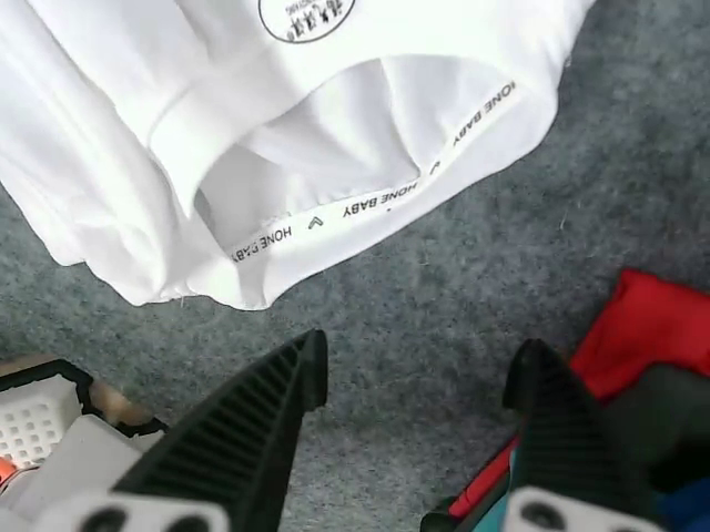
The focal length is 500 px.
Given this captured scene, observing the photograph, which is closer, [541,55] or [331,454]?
[541,55]

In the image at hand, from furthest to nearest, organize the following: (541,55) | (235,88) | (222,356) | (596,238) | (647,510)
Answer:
(222,356) → (596,238) → (235,88) → (541,55) → (647,510)

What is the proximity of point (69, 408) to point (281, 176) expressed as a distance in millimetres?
169

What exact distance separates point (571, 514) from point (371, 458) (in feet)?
0.63

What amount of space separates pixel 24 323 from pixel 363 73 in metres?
0.19

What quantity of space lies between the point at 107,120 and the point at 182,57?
0.03m

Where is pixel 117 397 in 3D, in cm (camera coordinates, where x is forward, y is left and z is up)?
(25.4, 12.6, -6.6)

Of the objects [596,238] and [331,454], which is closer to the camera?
[596,238]

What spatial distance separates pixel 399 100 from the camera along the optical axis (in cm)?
15.2

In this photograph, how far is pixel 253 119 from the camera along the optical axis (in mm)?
153

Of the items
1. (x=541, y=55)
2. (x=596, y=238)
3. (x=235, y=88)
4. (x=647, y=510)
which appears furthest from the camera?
(x=596, y=238)

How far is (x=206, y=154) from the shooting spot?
0.15 metres

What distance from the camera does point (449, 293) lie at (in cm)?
19.7

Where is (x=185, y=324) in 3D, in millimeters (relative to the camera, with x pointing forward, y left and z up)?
(219, 79, -25)

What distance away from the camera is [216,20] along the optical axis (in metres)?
0.15

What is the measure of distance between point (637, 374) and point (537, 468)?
0.373ft

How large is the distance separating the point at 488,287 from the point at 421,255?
0.097 ft

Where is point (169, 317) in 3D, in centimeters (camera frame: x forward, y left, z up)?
(21.9, 8.6, -2.2)

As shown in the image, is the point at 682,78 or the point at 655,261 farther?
the point at 655,261

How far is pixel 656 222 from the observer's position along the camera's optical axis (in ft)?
0.56

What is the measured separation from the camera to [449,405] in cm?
22.7

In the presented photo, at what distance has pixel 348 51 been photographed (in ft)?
0.48

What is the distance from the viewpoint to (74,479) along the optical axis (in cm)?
22.8
